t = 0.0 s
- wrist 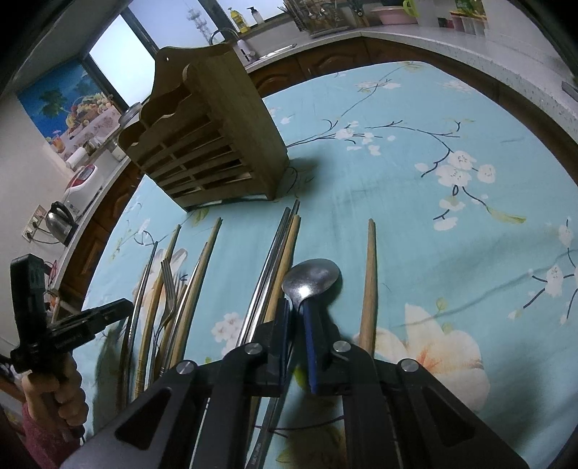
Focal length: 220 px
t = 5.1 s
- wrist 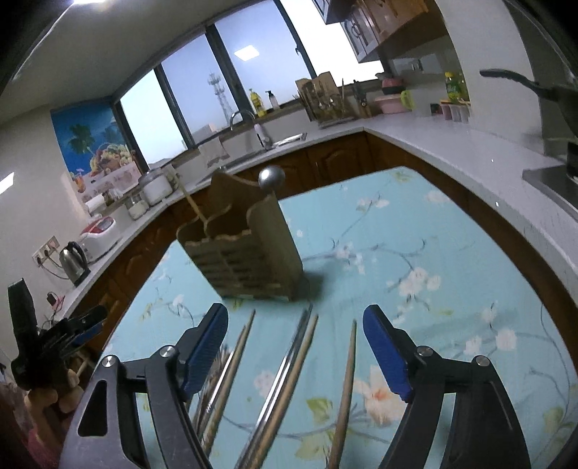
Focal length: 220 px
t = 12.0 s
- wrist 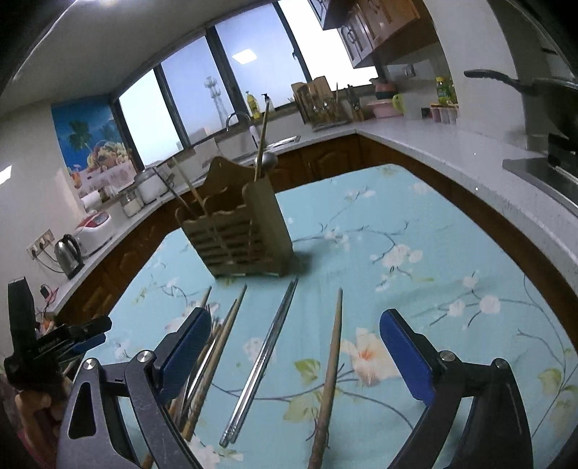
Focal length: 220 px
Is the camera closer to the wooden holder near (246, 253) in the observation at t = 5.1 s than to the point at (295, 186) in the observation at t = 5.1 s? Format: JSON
{"answer": true}
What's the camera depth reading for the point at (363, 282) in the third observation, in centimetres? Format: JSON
{"answer_cm": 25.5}
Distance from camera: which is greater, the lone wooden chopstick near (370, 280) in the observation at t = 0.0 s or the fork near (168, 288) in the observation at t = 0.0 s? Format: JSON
{"answer": "fork"}
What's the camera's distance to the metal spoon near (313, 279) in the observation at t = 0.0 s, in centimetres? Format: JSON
{"answer_cm": 12.7}
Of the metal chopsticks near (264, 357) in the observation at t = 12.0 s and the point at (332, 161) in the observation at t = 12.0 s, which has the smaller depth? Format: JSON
{"answer": "metal chopsticks near (264, 357) in the observation at t = 12.0 s"}
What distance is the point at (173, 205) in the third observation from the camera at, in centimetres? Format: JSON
{"answer_cm": 144.0}
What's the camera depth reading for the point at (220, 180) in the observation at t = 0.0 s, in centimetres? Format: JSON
{"answer_cm": 19.8}
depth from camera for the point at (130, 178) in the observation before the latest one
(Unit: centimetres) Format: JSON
{"answer_cm": 177.4}
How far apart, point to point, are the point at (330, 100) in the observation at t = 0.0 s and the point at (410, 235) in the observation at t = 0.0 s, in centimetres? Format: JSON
{"answer_cm": 26.6}
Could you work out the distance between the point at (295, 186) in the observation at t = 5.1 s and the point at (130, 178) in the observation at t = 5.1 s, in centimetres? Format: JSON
{"answer_cm": 179.9}
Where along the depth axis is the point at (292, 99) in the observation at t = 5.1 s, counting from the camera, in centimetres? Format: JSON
{"answer_cm": 157.2}
